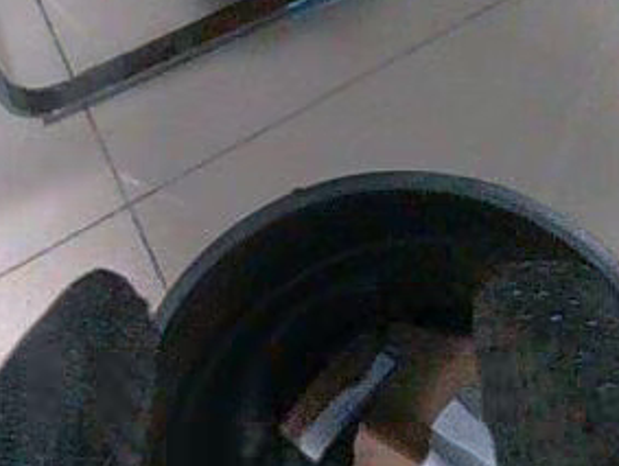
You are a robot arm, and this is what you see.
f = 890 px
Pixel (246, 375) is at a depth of 54.5cm.
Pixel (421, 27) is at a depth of 72.5cm.
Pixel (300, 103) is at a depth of 72.8cm.
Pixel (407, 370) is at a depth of 62.4cm.
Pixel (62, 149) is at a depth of 75.6cm.
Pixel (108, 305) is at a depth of 8.6cm.
